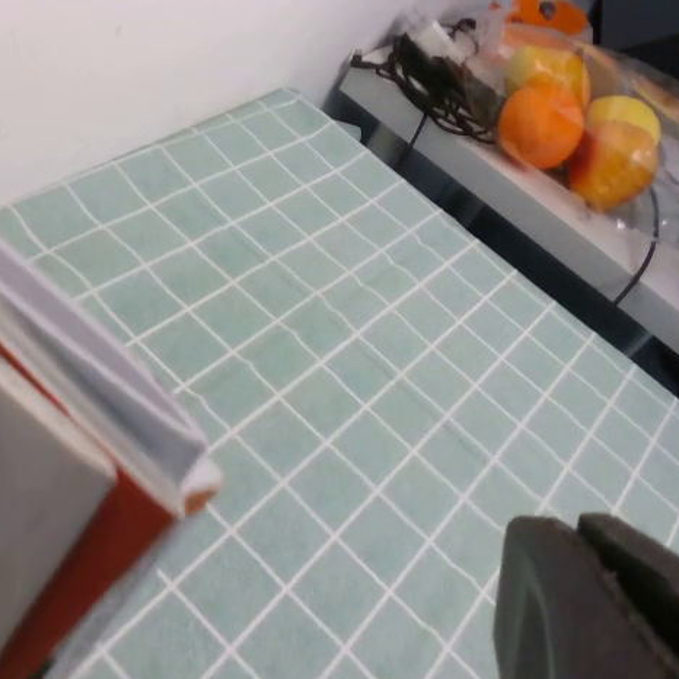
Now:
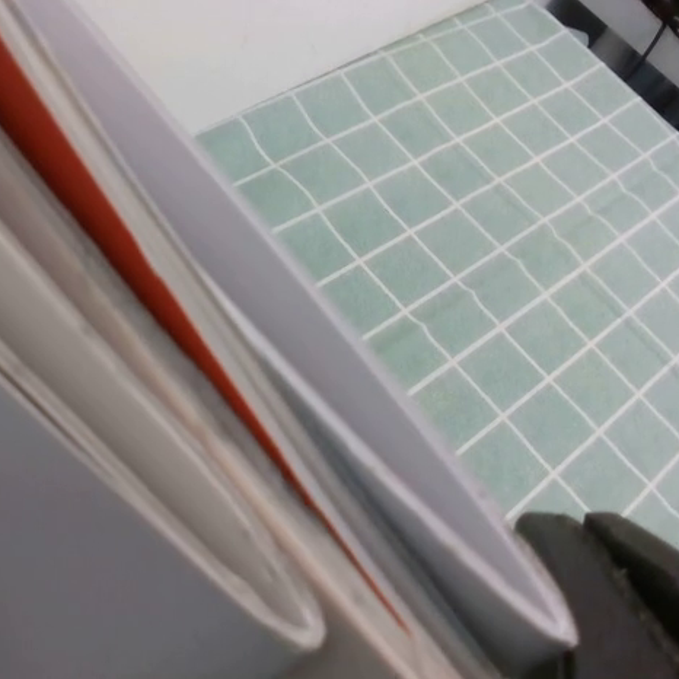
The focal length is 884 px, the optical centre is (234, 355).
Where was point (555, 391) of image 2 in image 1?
[335, 455]
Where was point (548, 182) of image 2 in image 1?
[321, 259]
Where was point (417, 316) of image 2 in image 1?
[196, 390]
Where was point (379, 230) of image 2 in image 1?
[156, 309]
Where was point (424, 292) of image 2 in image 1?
[202, 366]
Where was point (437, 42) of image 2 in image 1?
[210, 136]
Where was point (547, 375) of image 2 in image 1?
[325, 439]
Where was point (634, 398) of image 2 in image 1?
[409, 454]
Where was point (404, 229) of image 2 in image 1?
[181, 307]
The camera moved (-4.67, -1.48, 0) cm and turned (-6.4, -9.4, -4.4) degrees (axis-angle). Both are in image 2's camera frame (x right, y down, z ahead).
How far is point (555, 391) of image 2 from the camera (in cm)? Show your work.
Match in image 1: (335, 455)
Lens distortion: small
Corrected for the turn = (335, 455) rotated by (6.4, 9.4, 4.4) degrees = (480, 371)
Parallax in x = 480 - 555 = -75 px
Pixels from centre = 480 - 234 = 246 px
Depth = (focal length · move right - pixels from centre · move ahead) / parallax = (884 · (-4.67) - 246 · 0) / (-75) = (-4128.28 - 0) / (-75) = -4128.28 / (-75) = 55.0 cm
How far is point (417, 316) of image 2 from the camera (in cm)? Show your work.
Match in image 1: (196, 390)
Lens distortion: small
Corrected for the turn = (196, 390) rotated by (6.4, 9.4, 4.4) degrees = (343, 293)
Parallax in x = 343 - 417 = -74 px
Pixels from centre = 343 - 234 = 109 px
Depth = (focal length · move right - pixels from centre · move ahead) / parallax = (884 · (-4.67) - 109 · 0) / (-74) = (-4128.28 - 0) / (-74) = -4128.28 / (-74) = 55.8 cm
